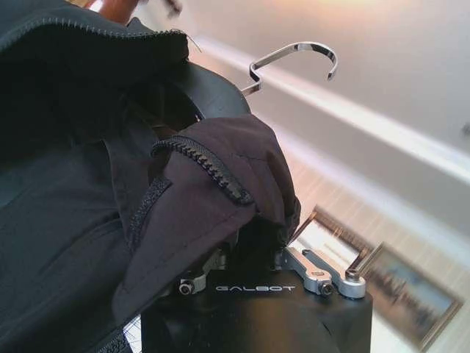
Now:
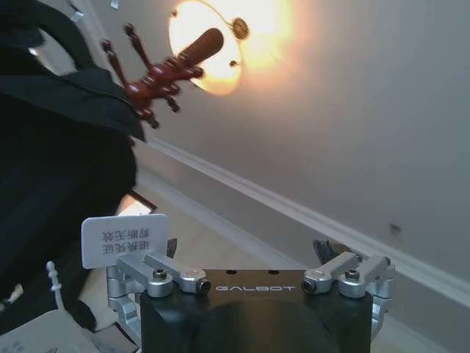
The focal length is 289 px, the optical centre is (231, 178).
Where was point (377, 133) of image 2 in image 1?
out of view
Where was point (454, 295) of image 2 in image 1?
out of view
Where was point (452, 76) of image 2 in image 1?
out of view
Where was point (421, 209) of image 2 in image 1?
out of view
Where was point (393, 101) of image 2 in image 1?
out of view
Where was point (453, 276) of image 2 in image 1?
out of view
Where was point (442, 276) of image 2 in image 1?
out of view
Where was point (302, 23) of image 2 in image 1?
out of view
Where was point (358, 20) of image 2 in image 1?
out of view
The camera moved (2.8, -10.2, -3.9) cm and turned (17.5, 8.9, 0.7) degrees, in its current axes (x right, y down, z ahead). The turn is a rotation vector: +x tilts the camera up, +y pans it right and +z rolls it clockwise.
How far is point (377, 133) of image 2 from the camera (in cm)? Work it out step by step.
Same point in image 1: out of view, so can't triangulate
Depth by eye ≈ 179.2 cm
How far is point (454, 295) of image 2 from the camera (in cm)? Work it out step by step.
Same point in image 1: out of view, so can't triangulate
Depth by eye ≈ 216.0 cm
